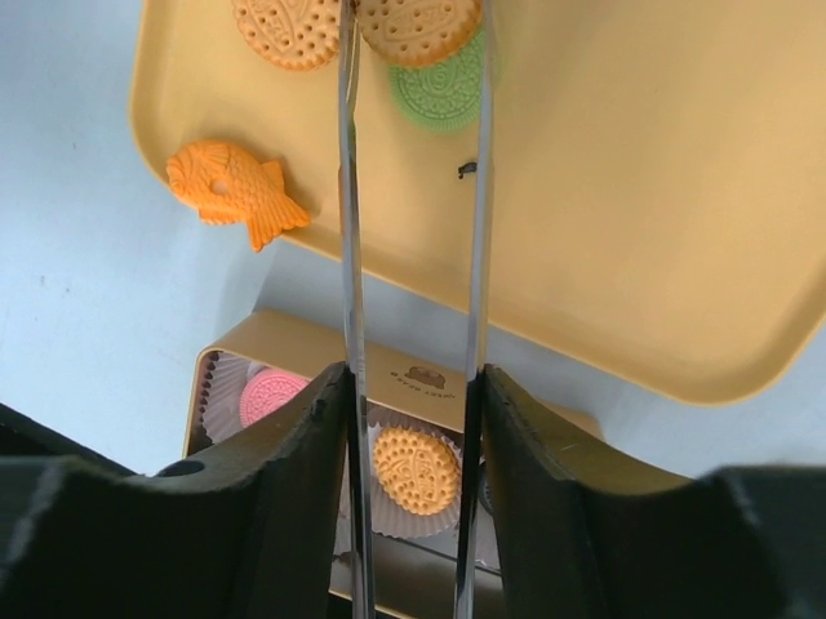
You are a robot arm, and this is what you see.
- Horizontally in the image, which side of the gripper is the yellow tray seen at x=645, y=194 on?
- Right
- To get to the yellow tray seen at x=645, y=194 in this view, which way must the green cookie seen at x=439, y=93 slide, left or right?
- Right
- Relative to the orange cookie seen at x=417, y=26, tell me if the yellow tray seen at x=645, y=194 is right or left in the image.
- Right
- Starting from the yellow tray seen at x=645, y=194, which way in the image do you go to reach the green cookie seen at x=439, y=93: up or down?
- Up
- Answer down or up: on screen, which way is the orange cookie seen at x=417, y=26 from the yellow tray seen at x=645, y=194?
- Up
